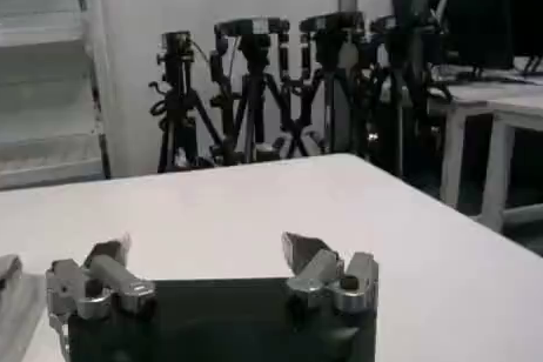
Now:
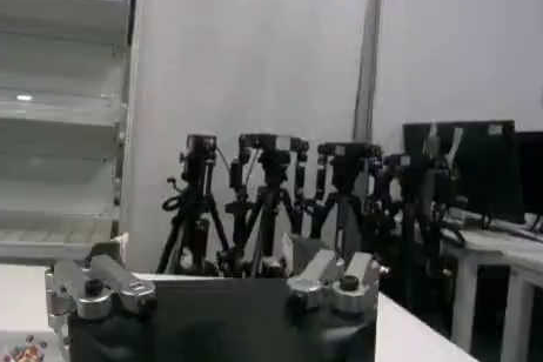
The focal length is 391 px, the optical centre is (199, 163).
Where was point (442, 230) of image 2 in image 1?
[429, 89]
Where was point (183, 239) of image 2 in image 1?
[174, 140]
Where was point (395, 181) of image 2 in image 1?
[382, 47]
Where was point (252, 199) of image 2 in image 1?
[236, 89]
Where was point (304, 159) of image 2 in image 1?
[286, 39]
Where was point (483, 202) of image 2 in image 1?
[474, 53]
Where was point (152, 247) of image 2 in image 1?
[148, 152]
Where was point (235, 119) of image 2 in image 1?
[211, 8]
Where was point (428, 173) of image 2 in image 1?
[415, 32]
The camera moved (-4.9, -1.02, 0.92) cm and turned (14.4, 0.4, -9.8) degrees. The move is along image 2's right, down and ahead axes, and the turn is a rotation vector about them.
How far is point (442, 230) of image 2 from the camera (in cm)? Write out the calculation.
In image 1: (429, 89)
Lens distortion: small
Without the rotation = (429, 89) rotated by (-14.4, -0.4, 9.8) degrees = (425, 227)
Disparity in x = 425 - 442 = -17 px
Pixels from centre = 425 - 199 = 226 px
Depth = (focal length · move right - pixels from centre · move ahead) / disparity = (391 · (-4.9) - 226 · 0.92) / (-17) = (-1915.9 - 207.92) / (-17) = -2123.82 / (-17) = 124.9 cm
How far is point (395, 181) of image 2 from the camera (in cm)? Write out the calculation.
In image 1: (382, 47)
Lens distortion: small
Without the rotation = (382, 47) rotated by (-14.4, -0.4, 9.8) degrees = (381, 179)
Disparity in x = 381 - 395 = -14 px
Pixels from centre = 381 - 199 = 182 px
Depth = (focal length · move right - pixels from centre · move ahead) / disparity = (391 · (-4.9) - 182 · 0.92) / (-14) = (-1915.9 - 167.44) / (-14) = -2083.34 / (-14) = 148.8 cm
